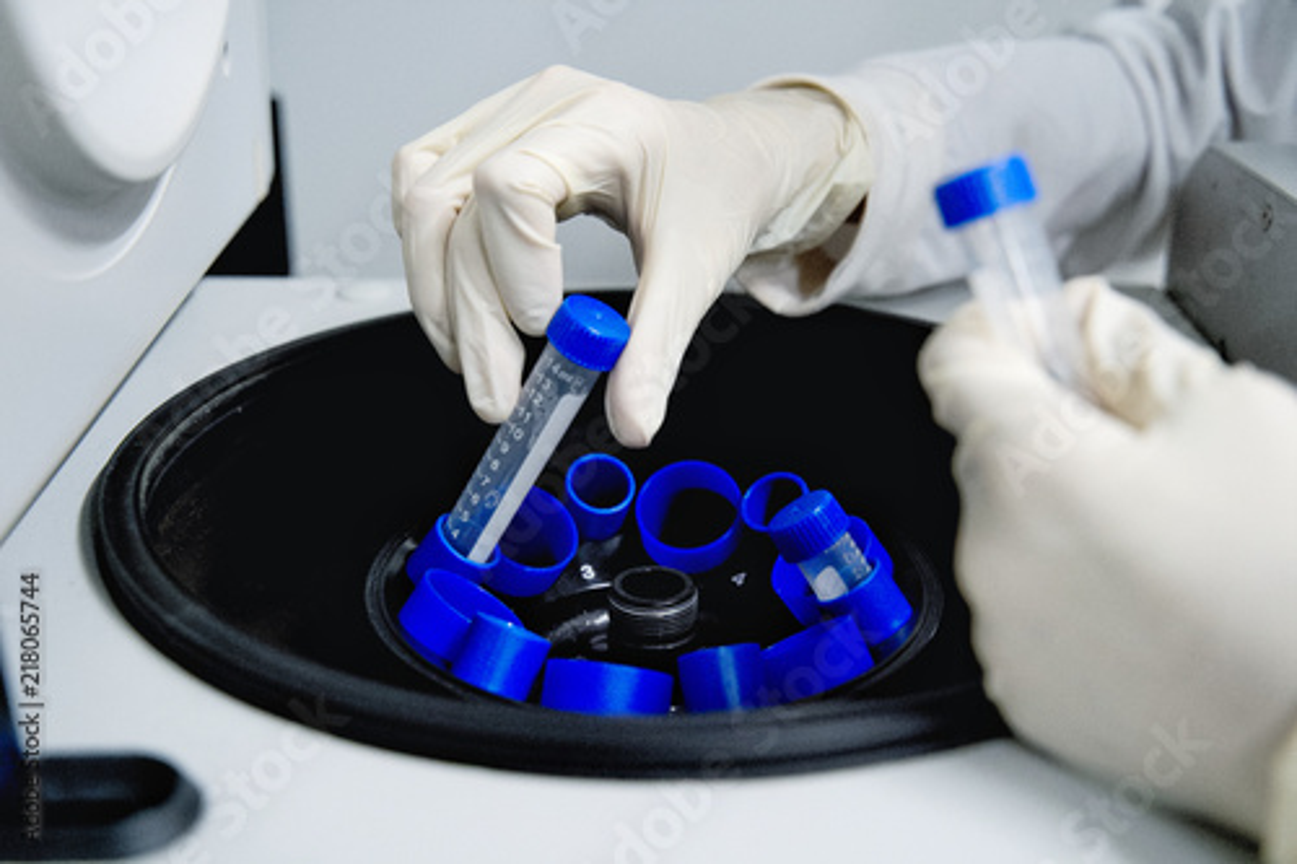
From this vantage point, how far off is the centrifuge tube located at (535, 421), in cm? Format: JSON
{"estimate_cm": 49.7}
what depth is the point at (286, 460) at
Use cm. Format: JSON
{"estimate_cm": 54.5}
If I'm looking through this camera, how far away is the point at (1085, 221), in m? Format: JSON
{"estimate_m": 0.672}
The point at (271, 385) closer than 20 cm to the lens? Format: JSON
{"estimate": false}
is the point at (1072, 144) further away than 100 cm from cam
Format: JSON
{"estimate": false}
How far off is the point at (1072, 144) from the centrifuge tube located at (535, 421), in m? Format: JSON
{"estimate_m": 0.265}
